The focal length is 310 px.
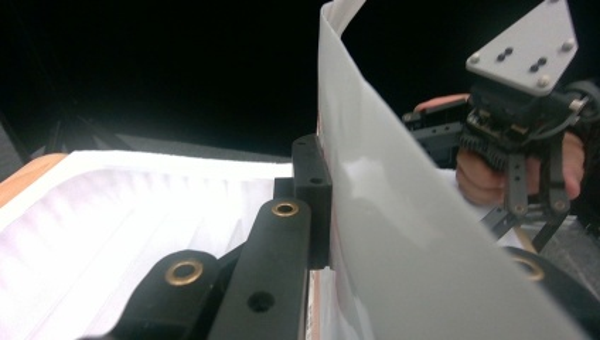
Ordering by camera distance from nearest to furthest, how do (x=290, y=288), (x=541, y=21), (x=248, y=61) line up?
(x=290, y=288) → (x=541, y=21) → (x=248, y=61)

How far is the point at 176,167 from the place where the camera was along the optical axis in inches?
14.59

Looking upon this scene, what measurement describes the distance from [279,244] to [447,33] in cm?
103.9

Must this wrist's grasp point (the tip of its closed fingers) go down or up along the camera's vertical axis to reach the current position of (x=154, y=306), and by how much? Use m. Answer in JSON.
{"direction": "down", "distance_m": 0.027}

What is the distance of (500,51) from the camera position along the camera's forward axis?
0.212 m

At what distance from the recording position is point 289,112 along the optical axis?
1.180m

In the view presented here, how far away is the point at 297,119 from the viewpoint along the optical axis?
1.198 meters

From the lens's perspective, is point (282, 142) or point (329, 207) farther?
point (282, 142)

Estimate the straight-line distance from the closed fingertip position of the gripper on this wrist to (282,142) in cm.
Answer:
116.4

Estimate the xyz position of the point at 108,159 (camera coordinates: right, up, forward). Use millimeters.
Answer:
(-237, 13, 376)

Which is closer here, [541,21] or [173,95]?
[541,21]

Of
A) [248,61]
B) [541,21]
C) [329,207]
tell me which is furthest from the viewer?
[248,61]

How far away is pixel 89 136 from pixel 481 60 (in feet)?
4.802

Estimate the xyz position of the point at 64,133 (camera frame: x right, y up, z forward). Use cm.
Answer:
(-93.7, 14.5, 121.0)

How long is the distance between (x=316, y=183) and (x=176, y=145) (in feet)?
4.363

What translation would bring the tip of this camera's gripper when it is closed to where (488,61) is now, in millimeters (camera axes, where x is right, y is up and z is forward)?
(127, 71, 105)

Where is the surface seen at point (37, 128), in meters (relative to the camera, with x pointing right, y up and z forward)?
(-0.988, 0.158, 1.145)

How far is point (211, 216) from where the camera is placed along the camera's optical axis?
223 mm

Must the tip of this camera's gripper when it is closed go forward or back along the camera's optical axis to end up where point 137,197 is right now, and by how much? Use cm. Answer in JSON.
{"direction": "forward", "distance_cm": 11.9}

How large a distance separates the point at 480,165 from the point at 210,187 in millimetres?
219

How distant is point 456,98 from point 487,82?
0.172 ft

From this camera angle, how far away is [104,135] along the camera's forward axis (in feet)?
4.100

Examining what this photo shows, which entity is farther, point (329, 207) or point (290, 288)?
point (329, 207)

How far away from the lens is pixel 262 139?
125.9 centimetres

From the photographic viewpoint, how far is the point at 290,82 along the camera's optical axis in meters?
1.106

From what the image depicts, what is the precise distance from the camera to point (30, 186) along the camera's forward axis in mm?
335

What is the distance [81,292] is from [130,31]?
1073 mm
